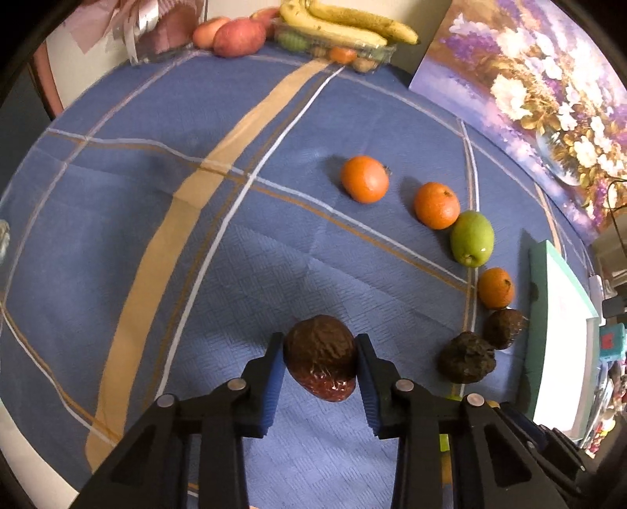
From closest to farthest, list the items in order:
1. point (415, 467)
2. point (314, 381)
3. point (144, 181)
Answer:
1. point (415, 467)
2. point (314, 381)
3. point (144, 181)

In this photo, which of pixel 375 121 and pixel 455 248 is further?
pixel 375 121

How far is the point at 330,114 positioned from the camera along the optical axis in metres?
0.196

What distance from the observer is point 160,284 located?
12.4 centimetres

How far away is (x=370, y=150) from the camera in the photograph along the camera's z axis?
0.189 m

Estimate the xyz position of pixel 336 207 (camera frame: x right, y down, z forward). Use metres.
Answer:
(0.014, -0.047, 0.163)

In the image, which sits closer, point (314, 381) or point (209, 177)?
point (314, 381)

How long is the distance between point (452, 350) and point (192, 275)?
0.551ft

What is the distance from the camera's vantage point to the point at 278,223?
0.495 ft

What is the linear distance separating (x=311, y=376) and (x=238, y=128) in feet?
0.644

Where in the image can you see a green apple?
[471,238]

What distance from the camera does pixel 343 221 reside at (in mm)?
161

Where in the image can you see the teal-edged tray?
(549,313)

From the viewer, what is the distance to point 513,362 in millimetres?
159

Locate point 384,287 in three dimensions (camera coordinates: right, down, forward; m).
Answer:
(0.044, 0.008, 0.153)

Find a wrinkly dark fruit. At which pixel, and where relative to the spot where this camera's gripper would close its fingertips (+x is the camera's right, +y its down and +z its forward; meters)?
(319, 358), offset (0.002, 0.001, -0.032)

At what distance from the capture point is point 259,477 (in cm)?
10.1

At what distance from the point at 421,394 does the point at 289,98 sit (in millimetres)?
262

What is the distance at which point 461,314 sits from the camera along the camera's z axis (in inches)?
6.31

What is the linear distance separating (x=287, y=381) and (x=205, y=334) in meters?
0.053
